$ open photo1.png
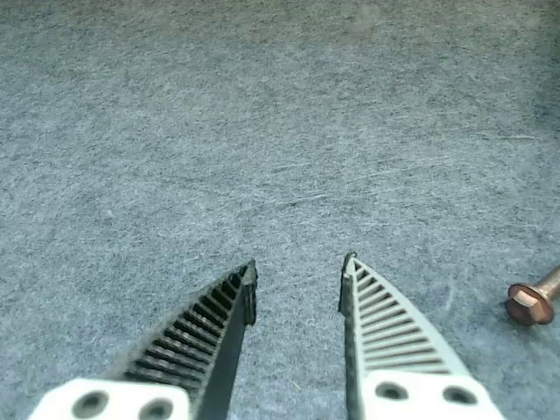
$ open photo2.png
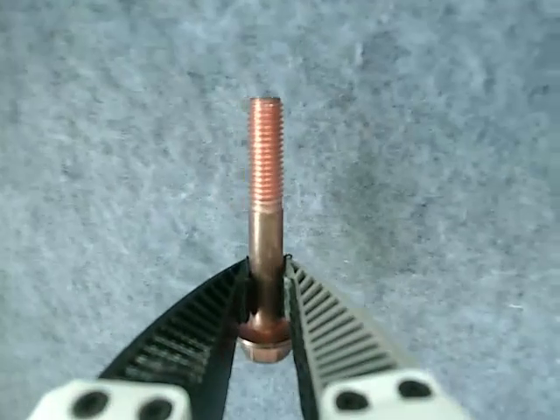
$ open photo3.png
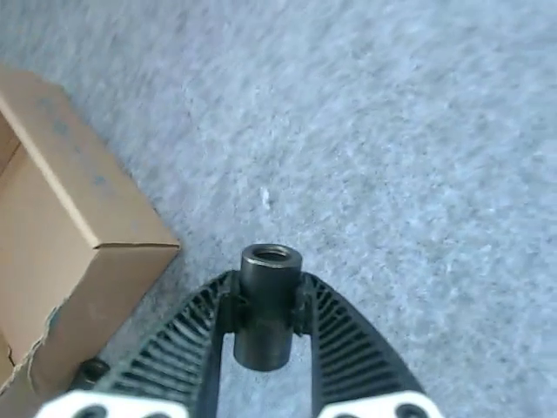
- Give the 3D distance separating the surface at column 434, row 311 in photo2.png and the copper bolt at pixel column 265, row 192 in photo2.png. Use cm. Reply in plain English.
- The Euclidean distance from the surface at column 434, row 311 in photo2.png to the copper bolt at pixel column 265, row 192 in photo2.png measures 8.3 cm.
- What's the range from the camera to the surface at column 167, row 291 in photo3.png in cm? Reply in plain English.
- The estimated depth of the surface at column 167, row 291 in photo3.png from the camera is 21.2 cm.
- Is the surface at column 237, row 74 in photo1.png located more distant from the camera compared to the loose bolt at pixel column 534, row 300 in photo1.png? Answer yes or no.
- yes
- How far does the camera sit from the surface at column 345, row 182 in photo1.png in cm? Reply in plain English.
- The surface at column 345, row 182 in photo1.png has a depth from the camera of 23.7 cm.
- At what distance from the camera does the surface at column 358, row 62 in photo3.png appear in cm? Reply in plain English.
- The distance between the lens and the surface at column 358, row 62 in photo3.png is 17.7 cm.
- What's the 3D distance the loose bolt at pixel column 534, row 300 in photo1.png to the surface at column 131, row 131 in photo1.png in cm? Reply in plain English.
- The estimated distance from the surface at column 131, row 131 in photo1.png to the loose bolt at pixel column 534, row 300 in photo1.png is 26.1 cm.
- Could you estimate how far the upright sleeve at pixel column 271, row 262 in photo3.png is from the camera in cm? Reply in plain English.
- Measured from the camera, the upright sleeve at pixel column 271, row 262 in photo3.png is 11.5 cm away.
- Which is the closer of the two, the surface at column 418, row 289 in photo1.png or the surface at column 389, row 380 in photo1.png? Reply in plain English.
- Comparing the surface at column 418, row 289 in photo1.png and the surface at column 389, row 380 in photo1.png, the smaller distance from the camera belongs to the surface at column 389, row 380 in photo1.png.
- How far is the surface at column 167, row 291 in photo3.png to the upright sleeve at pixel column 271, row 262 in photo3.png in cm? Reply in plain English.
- The 3D distance between the surface at column 167, row 291 in photo3.png and the upright sleeve at pixel column 271, row 262 in photo3.png comes to 11.8 cm.
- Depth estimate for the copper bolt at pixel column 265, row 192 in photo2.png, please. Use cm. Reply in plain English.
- Along the camera's viewing axis, the copper bolt at pixel column 265, row 192 in photo2.png is 10.6 cm out.
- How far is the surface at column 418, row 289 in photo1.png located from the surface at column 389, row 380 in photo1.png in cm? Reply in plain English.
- Measured point to point, the surface at column 418, row 289 in photo1.png and the surface at column 389, row 380 in photo1.png are 12.8 cm apart.
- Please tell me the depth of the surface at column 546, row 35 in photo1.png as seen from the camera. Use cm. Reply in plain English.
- The surface at column 546, row 35 in photo1.png sits 28.5 cm from the camera.
